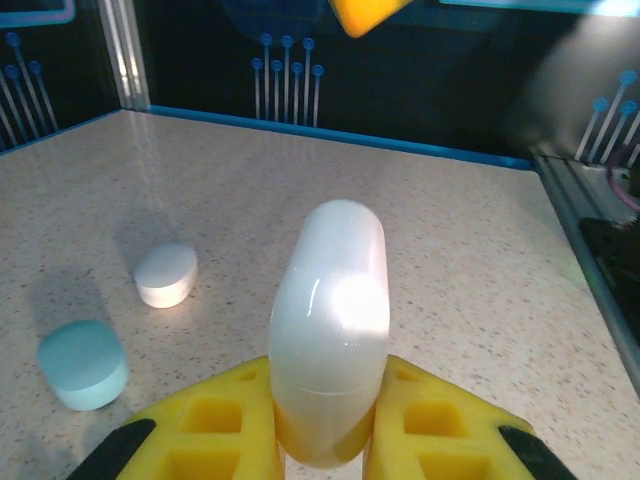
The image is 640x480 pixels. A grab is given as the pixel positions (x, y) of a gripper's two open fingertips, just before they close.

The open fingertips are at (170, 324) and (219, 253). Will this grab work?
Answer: No

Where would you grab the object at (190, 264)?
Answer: [[118, 279], [218, 290]]

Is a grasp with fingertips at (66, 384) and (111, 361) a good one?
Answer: No

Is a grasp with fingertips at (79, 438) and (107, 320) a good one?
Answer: Yes

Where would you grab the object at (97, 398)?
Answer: [[30, 403], [140, 345]]

